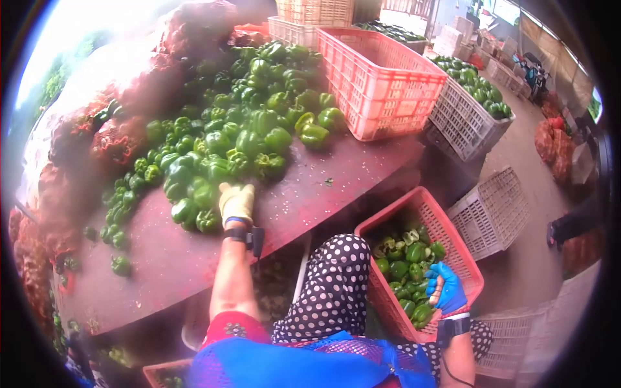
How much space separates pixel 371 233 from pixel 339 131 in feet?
1.337

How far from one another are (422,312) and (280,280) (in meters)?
0.590

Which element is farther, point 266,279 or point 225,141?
point 266,279

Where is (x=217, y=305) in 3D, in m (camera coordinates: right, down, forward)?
(-0.157, 0.213, 0.266)

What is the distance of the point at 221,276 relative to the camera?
1.034 feet

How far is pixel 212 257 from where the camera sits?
0.492 m

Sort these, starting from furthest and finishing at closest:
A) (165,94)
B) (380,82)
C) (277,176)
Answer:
(165,94) → (277,176) → (380,82)

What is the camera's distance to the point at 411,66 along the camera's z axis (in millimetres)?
656

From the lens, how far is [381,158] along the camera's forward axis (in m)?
0.656

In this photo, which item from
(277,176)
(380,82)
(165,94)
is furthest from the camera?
(165,94)

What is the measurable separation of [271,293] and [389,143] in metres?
0.739

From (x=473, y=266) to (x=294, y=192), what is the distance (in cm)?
71.7

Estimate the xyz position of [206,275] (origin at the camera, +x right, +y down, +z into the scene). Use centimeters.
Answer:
(-28.8, 26.3, 46.2)

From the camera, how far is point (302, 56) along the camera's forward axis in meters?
0.712

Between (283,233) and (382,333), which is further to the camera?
(382,333)

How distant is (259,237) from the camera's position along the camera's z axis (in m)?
0.440

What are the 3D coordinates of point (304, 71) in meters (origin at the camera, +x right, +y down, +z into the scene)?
(-0.018, -0.442, 0.714)

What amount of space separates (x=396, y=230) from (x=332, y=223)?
269 millimetres

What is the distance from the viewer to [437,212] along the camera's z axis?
2.075ft

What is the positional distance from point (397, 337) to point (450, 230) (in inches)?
18.57

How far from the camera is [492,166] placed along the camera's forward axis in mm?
1100

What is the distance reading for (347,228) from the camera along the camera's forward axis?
2.678 ft
